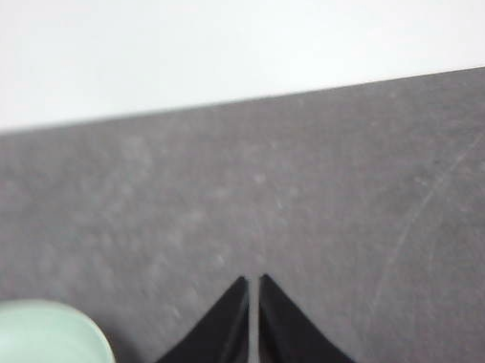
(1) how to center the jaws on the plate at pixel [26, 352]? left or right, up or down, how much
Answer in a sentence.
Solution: Slide 157 millimeters left and 145 millimeters down.
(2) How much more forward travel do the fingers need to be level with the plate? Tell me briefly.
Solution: The plate: 135 millimeters.
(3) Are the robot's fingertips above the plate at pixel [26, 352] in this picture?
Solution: Yes.
